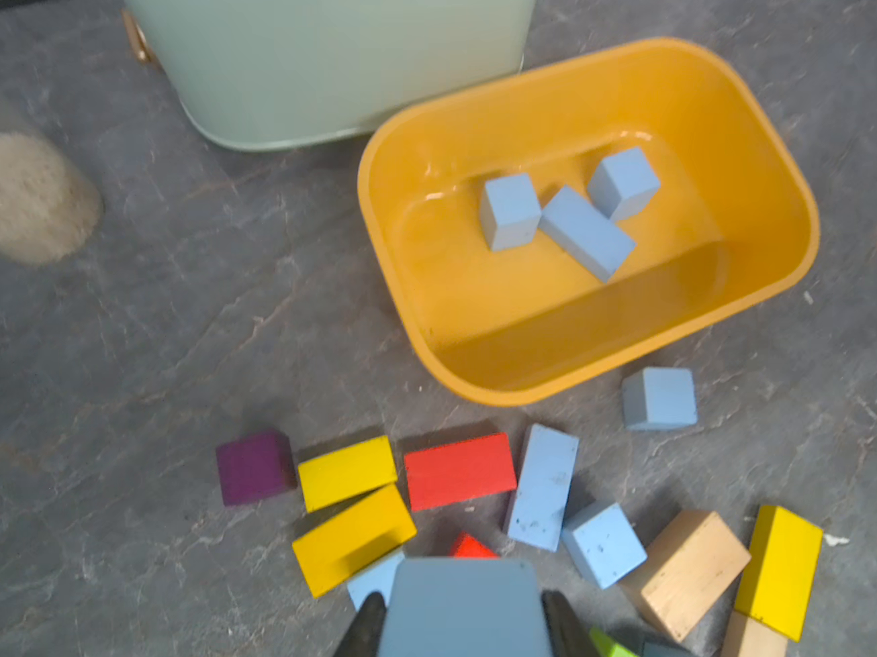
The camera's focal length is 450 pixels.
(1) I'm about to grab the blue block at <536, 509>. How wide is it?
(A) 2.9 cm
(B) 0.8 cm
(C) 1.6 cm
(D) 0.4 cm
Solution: A
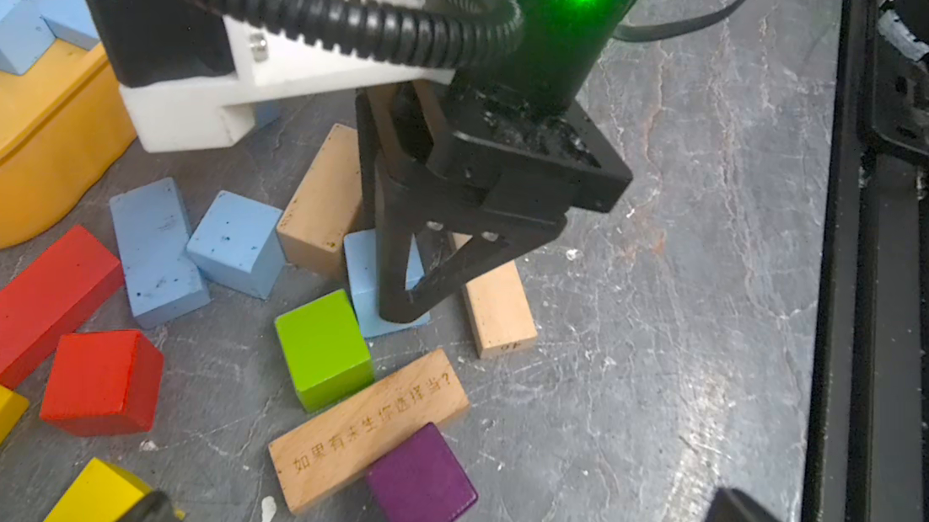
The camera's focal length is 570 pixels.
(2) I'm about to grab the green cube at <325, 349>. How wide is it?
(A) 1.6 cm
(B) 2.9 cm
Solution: B
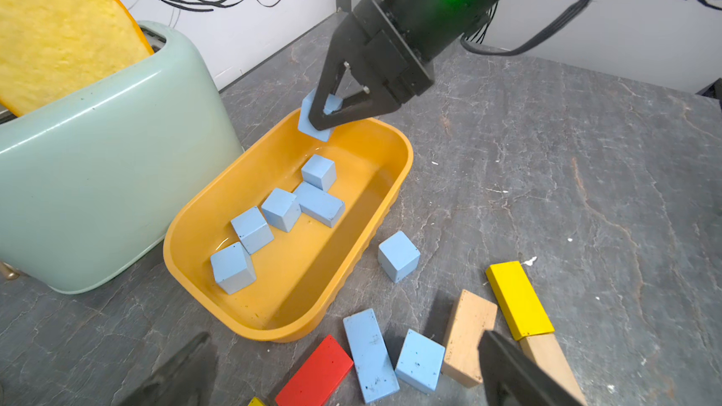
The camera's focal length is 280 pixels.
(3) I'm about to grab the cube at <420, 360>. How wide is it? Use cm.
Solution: 3.1 cm
